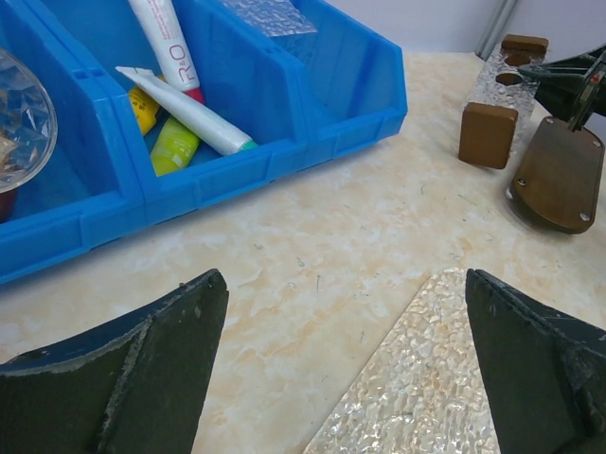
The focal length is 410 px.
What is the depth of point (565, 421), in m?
0.082
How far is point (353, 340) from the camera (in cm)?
30.7
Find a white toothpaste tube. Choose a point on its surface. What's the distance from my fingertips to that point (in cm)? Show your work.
Where the fingertips would meet: pixel (345, 280), depth ≈ 14.9 cm
White toothpaste tube: pixel (162, 19), depth ≈ 40.1 cm
Forward = object depth - fingertip depth = 40.1 - 14.9 = 25.2 cm
Right of the fingertips ≈ -18.1 cm
Down from the fingertips ≈ -22.5 cm
Straight-line distance = √(forward² + right² + down²) = √(25.2² + (-18.1)² + (-22.5)²) = 38.3 cm
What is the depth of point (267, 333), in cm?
29.4
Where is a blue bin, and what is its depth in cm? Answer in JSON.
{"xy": [346, 75], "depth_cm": 49.5}
